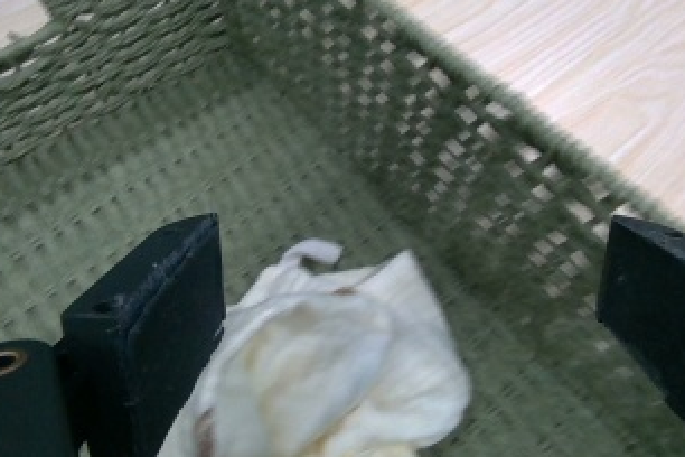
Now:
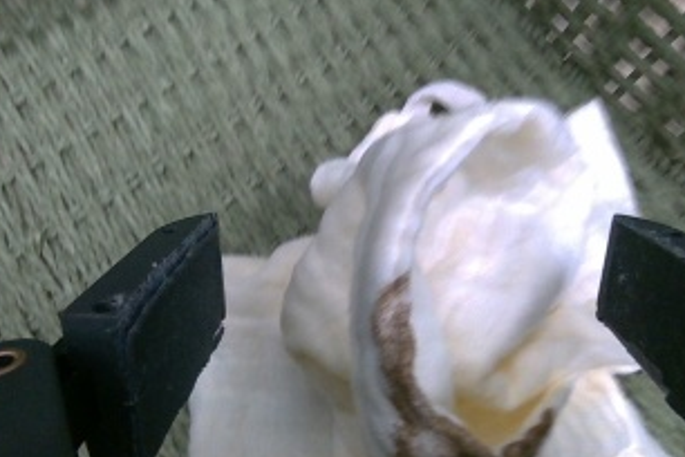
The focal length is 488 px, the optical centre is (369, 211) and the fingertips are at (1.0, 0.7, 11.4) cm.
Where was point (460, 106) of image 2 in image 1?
[320, 258]
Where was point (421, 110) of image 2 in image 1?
[292, 262]
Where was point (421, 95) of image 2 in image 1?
[292, 251]
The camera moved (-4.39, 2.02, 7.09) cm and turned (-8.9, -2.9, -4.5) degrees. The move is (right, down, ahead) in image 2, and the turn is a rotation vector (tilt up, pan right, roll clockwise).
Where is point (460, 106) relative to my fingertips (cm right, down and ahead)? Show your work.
Match in image 1: (320, 258)
Lens distortion: small
With the camera's turn undone = (320, 258) rotated by (8.9, 2.9, 4.5) degrees = (344, 179)
Disparity in x = 344 - 460 = -116 px
Pixels from centre = 344 - 369 = -25 px
Depth = (focal length * move right - pixels from centre * move ahead) / disparity = (488 * (-4.39) - (-25) * 7.09) / (-116) = (-2142.32 - (-177.25)) / (-116) = -1965.07 / (-116) = 16.9 cm
Right of the camera = (x - centre x) * depth / focal length = (460 - 369) * 16.9 / 488 = 3.2 cm
Down from the camera = (y - centre y) * depth / focal length = (106 - 211) * 16.9 / 488 = -3.6 cm
From the fingertips = (right, down, depth) - fingertips = (3.2, -3.6, 16.9) - (1.0, 0.7, 11.4) = (2.2, -4.3, 5.5) cm
Would closing now pinch that exact spot? no
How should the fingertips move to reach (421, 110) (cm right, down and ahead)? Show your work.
Match in image 1: (292, 262)
Lens distortion: small
With the camera's turn undone = (292, 262) rotated by (8.9, 2.9, 4.5) degrees = (317, 181)
Disparity in x = 317 - 421 = -104 px
Pixels from centre = 317 - 369 = -52 px
Depth = (focal length * move right - pixels from centre * move ahead) / disparity = (488 * (-4.39) - (-52) * 7.09) / (-104) = (-2142.32 - (-368.68)) / (-104) = -1773.64 / (-104) = 17.1 cm
Right of the camera = (x - centre x) * depth / focal length = (421 - 369) * 17.1 / 488 = 1.8 cm
Down from the camera = (y - centre y) * depth / focal length = (110 - 211) * 17.1 / 488 = -3.5 cm
From the fingertips = (right, down, depth) - fingertips = (1.8, -3.5, 17.1) - (1.0, 0.7, 11.4) = (0.8, -4.2, 5.7) cm
Would closing now pinch that exact spot? no
